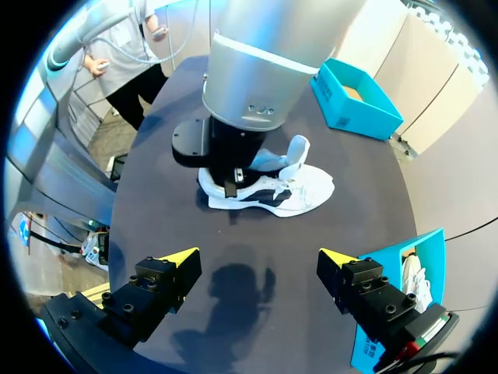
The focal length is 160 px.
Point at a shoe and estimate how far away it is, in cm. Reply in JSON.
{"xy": [301, 187], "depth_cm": 31.6}
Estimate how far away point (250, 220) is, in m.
0.349
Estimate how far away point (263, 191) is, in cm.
29.0
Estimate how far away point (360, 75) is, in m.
0.547
